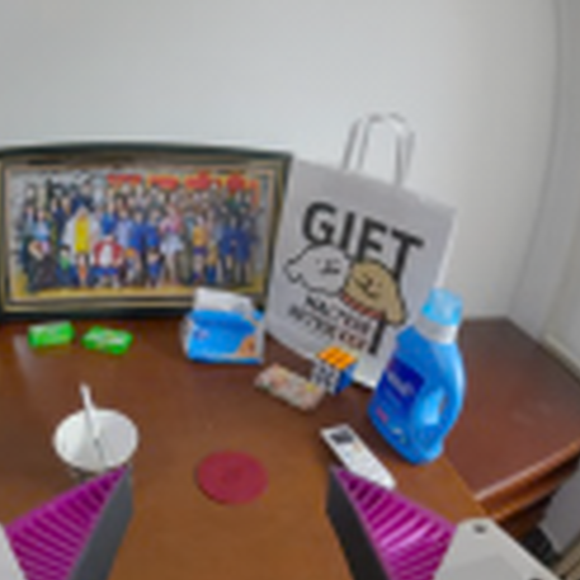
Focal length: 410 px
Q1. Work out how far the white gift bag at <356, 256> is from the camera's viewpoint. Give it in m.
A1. It's 0.686 metres away.

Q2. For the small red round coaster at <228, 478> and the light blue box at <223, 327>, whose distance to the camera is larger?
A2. My answer is the light blue box.

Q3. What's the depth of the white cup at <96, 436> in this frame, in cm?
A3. Close to 42.0 centimetres.

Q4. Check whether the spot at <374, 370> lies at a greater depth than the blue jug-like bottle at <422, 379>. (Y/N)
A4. Y

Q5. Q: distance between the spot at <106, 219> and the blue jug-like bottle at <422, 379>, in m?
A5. approx 0.627 metres

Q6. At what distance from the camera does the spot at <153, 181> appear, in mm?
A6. 757 millimetres, roughly.

